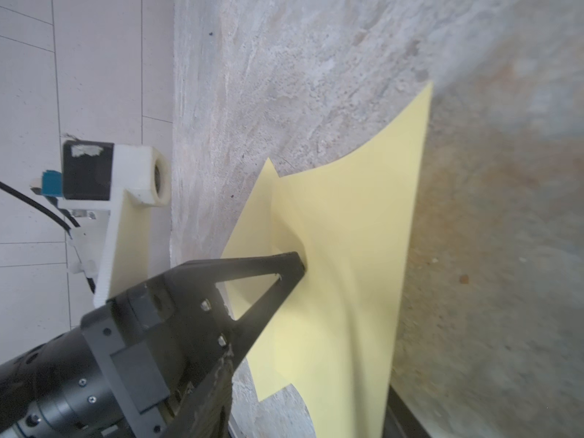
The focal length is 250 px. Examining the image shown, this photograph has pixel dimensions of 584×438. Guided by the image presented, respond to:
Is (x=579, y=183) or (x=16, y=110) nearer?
(x=579, y=183)

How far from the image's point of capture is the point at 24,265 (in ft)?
1.443

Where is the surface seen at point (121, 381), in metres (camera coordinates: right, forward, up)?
(-0.072, 0.100, -0.064)

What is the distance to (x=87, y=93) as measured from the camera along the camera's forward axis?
1.534 feet

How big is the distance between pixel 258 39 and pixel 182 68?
0.905ft

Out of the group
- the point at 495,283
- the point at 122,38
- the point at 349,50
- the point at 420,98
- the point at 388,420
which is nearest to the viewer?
the point at 388,420

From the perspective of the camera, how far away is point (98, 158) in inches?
5.29

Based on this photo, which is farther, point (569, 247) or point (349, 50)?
point (349, 50)

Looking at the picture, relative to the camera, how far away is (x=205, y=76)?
33.2 centimetres

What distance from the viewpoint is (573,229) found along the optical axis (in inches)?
2.90

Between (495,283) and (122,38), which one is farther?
(122,38)

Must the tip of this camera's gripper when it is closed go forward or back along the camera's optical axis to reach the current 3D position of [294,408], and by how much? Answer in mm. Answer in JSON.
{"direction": "forward", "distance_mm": 87}

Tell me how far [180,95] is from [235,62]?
23.6 centimetres

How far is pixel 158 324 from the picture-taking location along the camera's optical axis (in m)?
0.113

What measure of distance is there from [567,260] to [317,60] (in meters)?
0.155

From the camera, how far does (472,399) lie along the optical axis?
0.301ft

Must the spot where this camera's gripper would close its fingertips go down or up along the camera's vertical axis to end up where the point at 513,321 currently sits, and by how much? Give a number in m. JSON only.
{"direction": "up", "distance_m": 0.022}

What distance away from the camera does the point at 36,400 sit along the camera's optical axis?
11.9cm

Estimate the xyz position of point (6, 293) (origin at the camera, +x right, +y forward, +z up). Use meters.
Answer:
(-0.506, 0.429, -0.122)

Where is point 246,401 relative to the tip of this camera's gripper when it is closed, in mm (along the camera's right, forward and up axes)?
(-48, 149, -118)

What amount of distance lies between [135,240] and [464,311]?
6.69 inches

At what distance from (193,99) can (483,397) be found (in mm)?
429

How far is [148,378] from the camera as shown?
0.103m

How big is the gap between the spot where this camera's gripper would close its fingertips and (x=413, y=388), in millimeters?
61

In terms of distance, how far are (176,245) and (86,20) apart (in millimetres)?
404

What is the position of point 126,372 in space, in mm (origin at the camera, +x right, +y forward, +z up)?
(-70, 101, -61)

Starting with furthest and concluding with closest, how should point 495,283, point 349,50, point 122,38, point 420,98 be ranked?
point 122,38, point 349,50, point 420,98, point 495,283
